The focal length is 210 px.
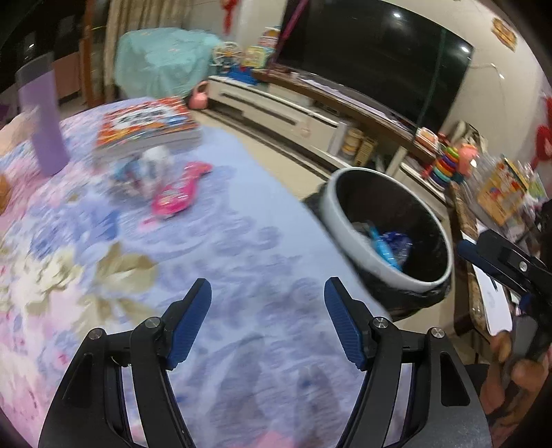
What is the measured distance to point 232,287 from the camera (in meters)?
0.163

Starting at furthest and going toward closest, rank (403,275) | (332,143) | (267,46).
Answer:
(267,46) → (332,143) → (403,275)

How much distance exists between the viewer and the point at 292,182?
111.4 centimetres

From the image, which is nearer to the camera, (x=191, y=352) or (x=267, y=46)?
(x=191, y=352)

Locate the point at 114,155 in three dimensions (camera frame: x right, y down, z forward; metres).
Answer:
(-0.206, -0.098, 0.223)

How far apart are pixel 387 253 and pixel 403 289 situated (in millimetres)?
45

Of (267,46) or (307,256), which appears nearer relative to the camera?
(307,256)

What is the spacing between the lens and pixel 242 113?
1.443 m

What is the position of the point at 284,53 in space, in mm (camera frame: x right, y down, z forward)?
(124, -1178, 1084)

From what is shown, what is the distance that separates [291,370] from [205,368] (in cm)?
6.1

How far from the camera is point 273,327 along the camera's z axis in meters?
0.150

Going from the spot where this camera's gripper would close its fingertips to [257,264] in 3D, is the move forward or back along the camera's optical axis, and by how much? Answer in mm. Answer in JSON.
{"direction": "forward", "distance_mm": 49}

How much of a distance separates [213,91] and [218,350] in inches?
72.41

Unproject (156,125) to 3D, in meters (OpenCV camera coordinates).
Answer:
(-0.166, -0.154, 0.267)

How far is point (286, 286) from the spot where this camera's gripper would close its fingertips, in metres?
0.047

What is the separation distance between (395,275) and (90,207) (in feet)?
1.089

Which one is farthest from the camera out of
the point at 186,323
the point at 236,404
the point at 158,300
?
the point at 158,300

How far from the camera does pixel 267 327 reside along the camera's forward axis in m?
0.149

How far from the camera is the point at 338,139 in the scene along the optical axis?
3.576ft

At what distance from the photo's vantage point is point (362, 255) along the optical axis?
0.183m

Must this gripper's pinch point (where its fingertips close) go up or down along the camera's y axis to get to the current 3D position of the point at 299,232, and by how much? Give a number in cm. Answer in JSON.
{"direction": "up", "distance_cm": 3.0}

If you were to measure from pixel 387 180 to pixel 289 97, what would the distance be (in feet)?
3.742

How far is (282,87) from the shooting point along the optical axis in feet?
3.760

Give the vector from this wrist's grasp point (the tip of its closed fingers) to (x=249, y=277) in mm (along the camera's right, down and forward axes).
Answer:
(-13, 7, 41)

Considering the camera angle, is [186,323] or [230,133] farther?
[230,133]

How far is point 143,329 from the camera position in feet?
0.216

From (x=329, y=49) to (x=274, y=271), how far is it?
141.8 centimetres
